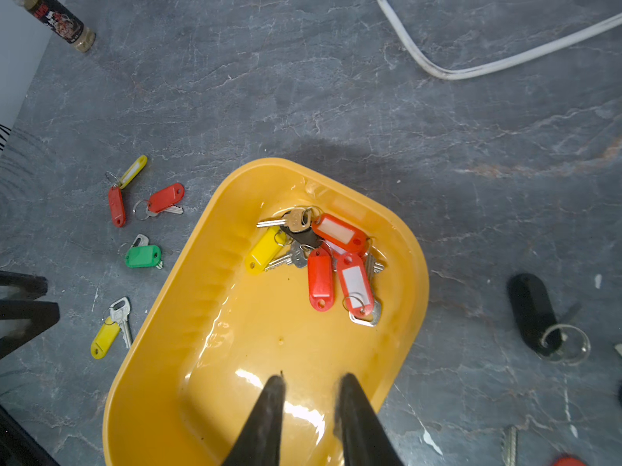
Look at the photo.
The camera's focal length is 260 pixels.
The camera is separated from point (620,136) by 7.2 inches.
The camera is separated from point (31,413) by 12.1 inches.
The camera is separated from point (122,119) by 13.9 inches.
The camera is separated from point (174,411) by 9.1 inches.
